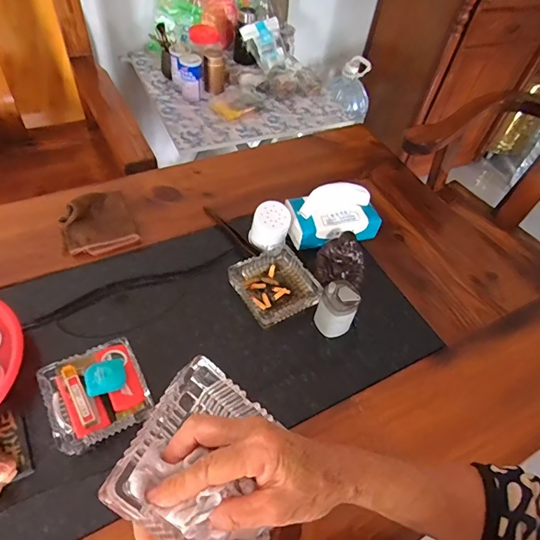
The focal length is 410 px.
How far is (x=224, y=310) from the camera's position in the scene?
0.676 meters

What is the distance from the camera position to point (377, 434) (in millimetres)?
569

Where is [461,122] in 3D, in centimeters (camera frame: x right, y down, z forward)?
(52.3, -40.0, 113.4)

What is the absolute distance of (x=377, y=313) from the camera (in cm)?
68.7

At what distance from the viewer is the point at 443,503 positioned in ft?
0.942

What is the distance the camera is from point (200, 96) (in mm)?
1360

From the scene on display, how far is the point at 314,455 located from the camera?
0.881 ft

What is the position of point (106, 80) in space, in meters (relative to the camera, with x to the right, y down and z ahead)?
(-0.466, -0.538, 1.205)

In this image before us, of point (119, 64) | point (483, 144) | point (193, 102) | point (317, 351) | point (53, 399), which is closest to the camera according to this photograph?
point (53, 399)

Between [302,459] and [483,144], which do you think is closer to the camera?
[302,459]

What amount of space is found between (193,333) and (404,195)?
21.11 inches

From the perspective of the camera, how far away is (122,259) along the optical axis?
2.324 ft

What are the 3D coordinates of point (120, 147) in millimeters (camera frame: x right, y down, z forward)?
(-368, -301, 1031)

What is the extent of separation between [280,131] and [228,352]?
83.3 centimetres

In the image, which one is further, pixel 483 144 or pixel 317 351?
pixel 483 144

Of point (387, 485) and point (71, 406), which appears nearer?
point (387, 485)

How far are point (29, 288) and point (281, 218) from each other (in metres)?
0.413

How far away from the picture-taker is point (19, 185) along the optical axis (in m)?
1.333

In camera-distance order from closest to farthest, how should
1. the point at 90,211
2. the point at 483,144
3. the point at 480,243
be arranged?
the point at 90,211 < the point at 480,243 < the point at 483,144

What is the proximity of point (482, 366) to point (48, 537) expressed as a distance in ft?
2.080

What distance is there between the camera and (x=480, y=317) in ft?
2.260

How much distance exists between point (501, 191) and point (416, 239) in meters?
1.602

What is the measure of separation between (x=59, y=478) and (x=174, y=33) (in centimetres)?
134.4
